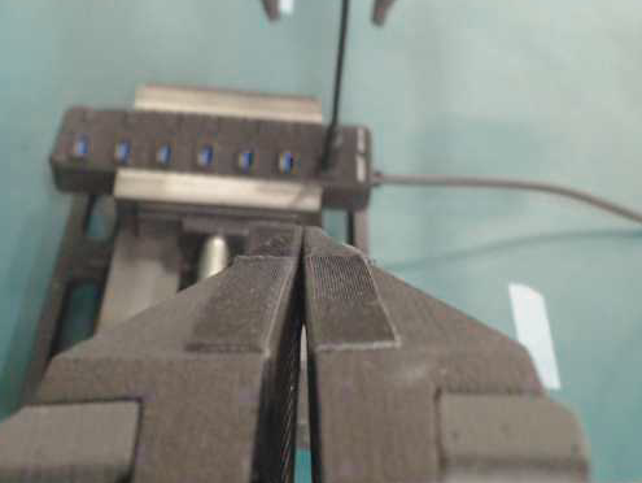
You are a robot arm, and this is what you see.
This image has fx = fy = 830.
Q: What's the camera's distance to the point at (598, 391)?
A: 41.0cm
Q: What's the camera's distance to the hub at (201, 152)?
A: 41.1cm
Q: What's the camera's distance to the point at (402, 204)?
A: 47.3cm
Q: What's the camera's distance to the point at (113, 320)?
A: 38.2cm
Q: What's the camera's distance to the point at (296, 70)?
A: 53.5cm
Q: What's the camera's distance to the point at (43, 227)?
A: 43.7cm
